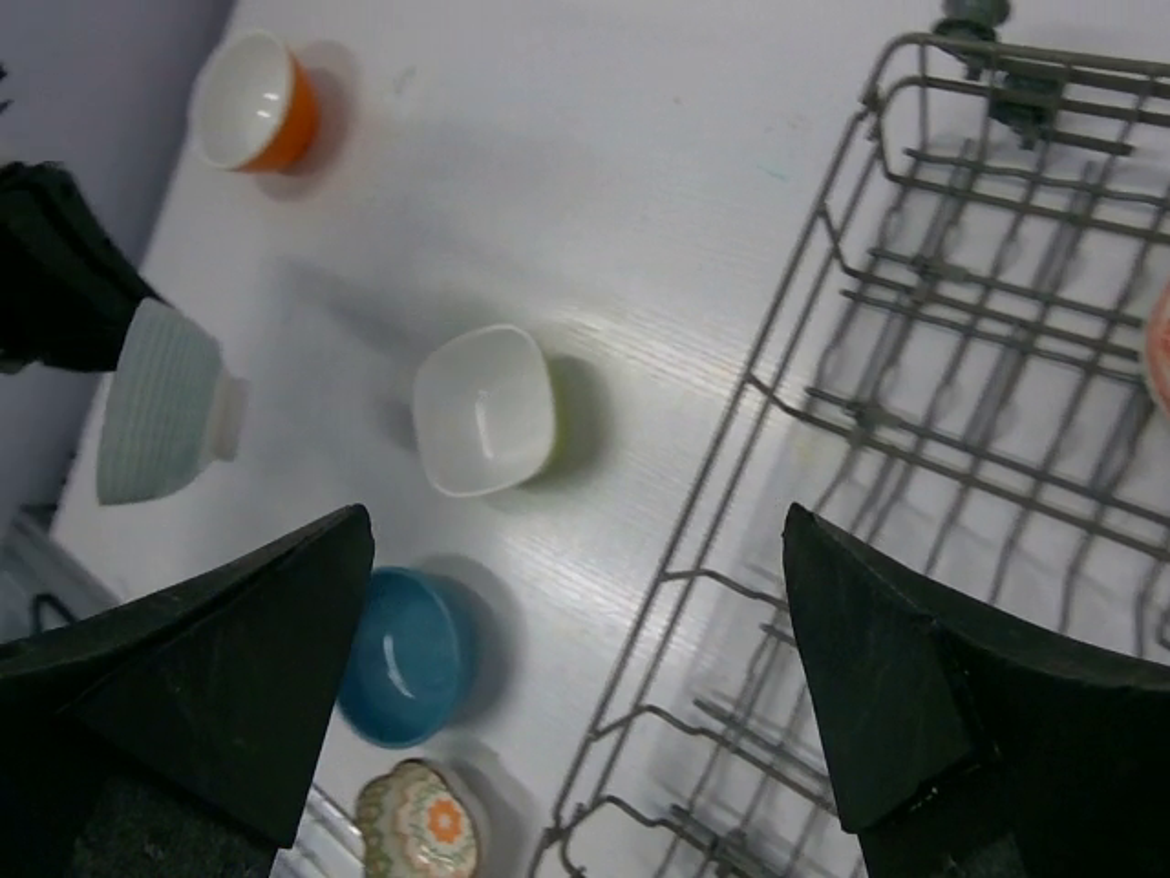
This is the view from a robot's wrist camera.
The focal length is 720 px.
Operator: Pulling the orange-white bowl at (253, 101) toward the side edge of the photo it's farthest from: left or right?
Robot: right
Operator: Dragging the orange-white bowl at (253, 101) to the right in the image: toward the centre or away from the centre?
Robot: toward the centre
